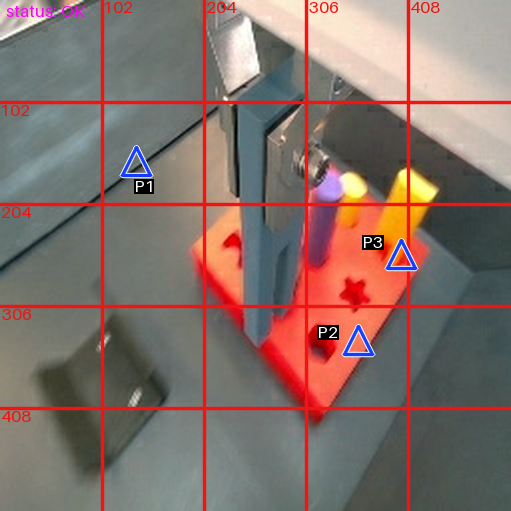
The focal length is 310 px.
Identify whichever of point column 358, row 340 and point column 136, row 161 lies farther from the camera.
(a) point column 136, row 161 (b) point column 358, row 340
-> a
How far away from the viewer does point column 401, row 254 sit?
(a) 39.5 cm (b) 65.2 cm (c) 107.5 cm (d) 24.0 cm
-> a
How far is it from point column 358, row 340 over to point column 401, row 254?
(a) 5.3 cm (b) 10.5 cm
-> b
